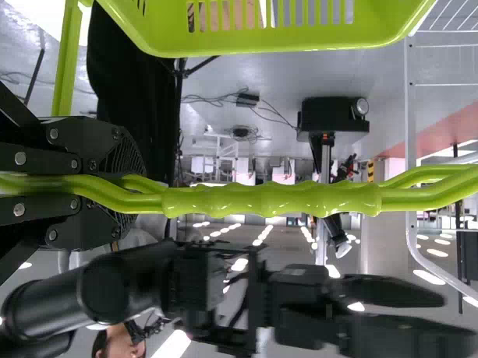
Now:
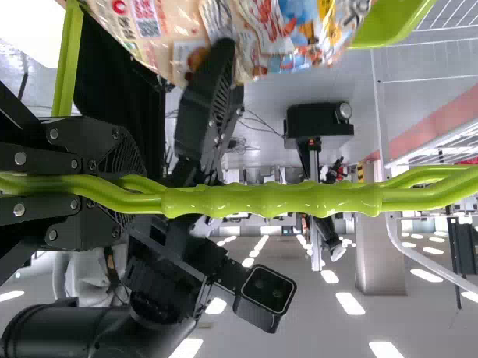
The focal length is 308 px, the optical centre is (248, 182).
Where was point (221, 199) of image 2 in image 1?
moved
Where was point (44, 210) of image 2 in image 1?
on the gripper
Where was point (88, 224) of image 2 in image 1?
on the gripper
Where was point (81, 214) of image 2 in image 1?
on the gripper
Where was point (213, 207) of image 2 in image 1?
moved
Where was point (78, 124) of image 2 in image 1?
on the gripper
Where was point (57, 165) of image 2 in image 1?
on the gripper
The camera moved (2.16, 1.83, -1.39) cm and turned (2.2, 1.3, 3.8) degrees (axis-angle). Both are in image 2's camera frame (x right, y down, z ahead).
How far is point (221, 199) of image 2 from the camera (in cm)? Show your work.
Match in image 1: it moved, so can't triangulate
Depth by eye ≈ 14.2 cm
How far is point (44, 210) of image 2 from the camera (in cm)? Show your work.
Match in image 1: it moves with the camera, so can't triangulate
Depth by eye ≈ 13.2 cm
